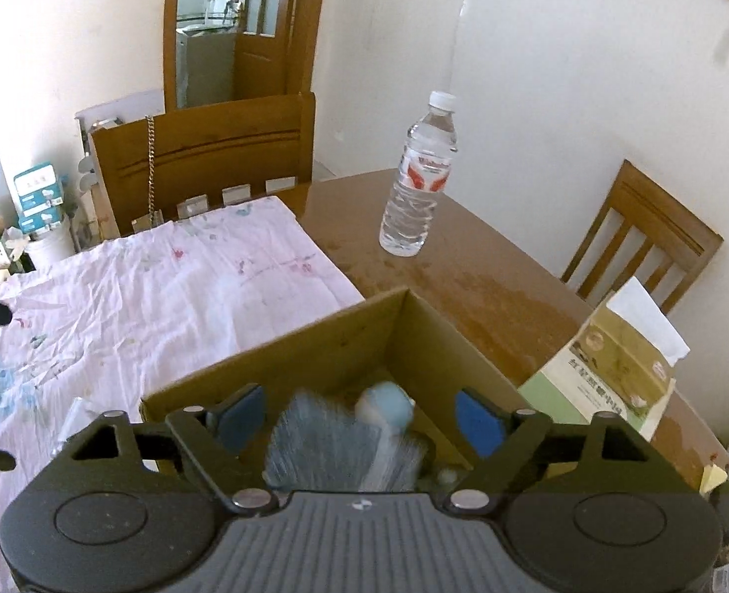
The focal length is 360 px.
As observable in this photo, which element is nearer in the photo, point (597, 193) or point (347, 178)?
point (347, 178)

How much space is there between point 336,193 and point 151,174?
29.8 centimetres

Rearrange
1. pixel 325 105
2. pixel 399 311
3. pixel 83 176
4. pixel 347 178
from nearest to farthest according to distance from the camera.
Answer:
pixel 399 311, pixel 347 178, pixel 83 176, pixel 325 105

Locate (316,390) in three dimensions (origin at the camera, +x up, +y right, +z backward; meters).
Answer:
(-0.078, -0.040, -0.299)

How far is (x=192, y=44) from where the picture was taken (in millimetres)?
1844

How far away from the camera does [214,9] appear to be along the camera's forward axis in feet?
8.127

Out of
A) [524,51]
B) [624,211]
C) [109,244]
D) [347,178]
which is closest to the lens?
[109,244]

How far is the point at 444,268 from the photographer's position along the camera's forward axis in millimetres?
487

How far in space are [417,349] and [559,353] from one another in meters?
0.202

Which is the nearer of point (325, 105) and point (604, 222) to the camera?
point (604, 222)

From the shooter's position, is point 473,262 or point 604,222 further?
point 604,222

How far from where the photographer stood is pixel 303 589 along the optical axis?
0.035m

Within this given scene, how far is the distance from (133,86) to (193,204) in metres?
1.229

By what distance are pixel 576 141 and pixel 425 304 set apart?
103.0 centimetres

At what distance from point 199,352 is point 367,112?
5.182 feet

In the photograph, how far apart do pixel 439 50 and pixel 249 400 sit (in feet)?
4.858

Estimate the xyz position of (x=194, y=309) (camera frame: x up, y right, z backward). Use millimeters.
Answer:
(-13, -179, -359)

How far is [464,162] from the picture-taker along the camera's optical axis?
1313 millimetres

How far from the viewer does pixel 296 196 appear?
0.557 m

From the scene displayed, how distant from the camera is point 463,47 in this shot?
1.098 meters

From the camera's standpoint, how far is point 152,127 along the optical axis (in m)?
0.444

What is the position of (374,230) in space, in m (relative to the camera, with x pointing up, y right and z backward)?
(0.095, 0.015, -0.521)

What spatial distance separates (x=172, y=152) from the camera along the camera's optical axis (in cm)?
48.5
